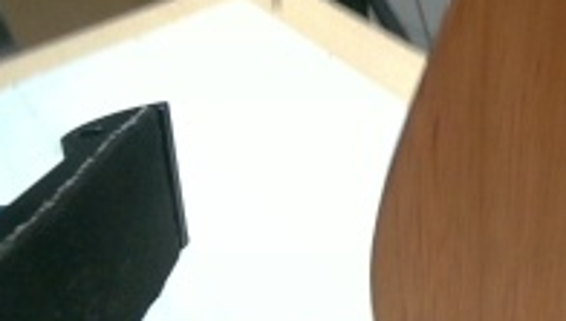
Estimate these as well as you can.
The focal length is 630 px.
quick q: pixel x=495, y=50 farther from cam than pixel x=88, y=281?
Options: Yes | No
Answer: Yes
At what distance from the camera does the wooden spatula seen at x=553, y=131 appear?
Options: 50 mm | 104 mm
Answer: 104 mm
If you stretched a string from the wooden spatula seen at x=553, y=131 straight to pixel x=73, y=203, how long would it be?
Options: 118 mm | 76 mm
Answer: 76 mm
